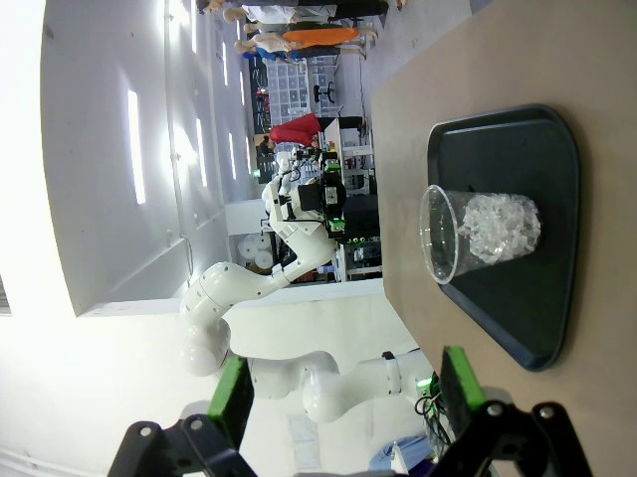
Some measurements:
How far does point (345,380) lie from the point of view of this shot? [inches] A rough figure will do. 34
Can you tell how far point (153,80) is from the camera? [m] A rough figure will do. 3.18
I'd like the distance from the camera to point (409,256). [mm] 754
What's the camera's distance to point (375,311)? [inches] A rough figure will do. 79
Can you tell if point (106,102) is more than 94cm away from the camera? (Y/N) Y
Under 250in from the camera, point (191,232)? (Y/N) Y
